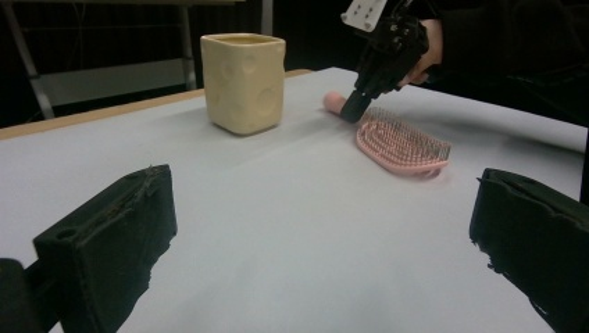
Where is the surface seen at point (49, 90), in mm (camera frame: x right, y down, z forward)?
(-1155, -359, 1409)

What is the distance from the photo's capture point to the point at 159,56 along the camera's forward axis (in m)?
1.817

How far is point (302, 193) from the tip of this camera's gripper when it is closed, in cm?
17.2

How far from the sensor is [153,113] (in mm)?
437

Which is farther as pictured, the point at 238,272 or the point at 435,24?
the point at 435,24

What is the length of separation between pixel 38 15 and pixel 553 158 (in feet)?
6.485

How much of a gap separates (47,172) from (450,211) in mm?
383

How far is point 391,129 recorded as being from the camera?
41.0cm

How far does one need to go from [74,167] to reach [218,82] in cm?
17.4

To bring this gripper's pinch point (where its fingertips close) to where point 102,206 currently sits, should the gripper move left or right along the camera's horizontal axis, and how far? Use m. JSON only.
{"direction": "left", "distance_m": 0.051}

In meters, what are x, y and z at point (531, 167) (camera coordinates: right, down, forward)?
(0.283, 0.000, 0.357)

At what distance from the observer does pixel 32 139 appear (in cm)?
34.6

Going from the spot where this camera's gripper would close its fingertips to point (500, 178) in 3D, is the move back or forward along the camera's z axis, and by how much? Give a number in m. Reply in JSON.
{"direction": "back", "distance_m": 0.036}

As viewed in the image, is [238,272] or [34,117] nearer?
[238,272]

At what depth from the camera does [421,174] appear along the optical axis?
329 mm

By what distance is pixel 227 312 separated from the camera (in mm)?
177

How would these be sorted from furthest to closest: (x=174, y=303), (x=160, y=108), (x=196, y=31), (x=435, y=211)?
(x=196, y=31), (x=160, y=108), (x=435, y=211), (x=174, y=303)

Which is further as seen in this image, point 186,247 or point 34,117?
point 34,117

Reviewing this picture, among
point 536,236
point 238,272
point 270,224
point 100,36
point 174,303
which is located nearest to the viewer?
point 536,236

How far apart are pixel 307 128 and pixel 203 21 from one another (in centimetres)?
183.7

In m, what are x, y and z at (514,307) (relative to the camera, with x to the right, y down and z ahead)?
(0.141, 0.090, 0.191)

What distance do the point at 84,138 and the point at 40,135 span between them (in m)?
0.052

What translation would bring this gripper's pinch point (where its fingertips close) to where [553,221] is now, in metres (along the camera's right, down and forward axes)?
(0.046, 0.004, -0.050)

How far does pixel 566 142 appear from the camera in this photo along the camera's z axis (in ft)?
1.404

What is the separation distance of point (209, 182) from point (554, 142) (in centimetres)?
47.5

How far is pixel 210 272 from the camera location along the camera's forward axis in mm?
201

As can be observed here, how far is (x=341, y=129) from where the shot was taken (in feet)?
1.380
